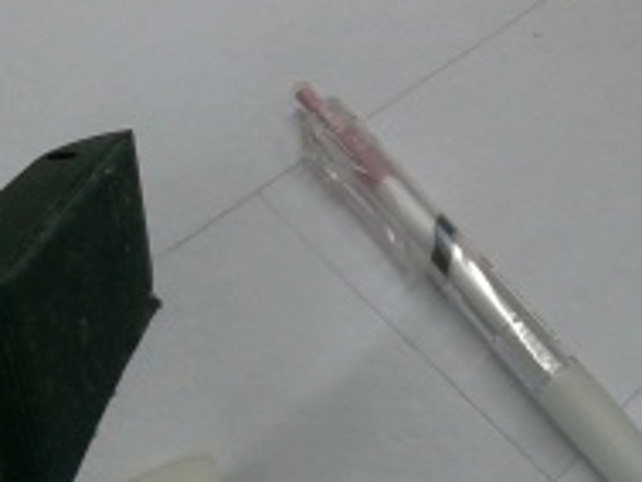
Where along the depth axis is the pen at (521, 341), counting from the camera, in centimeters?
It's about 15.0 centimetres away.
Need depth of the spot at (242, 195) from the camera. Use centimeters.
Around 17.5 centimetres.
Check whether the distance from the camera to the spot at (426, 56) exceeds 40 centimetres. Reply YES or NO.
NO
Estimate the distance between the camera and the spot at (511, 96). Use centimeters.
About 19.1 centimetres from the camera.
From where the camera stands, is the spot at (446, 76) or the spot at (290, 310) closer?
The spot at (290, 310).
Depth estimate for the spot at (280, 225), please. Use centimeters.
It's 17.0 centimetres away.
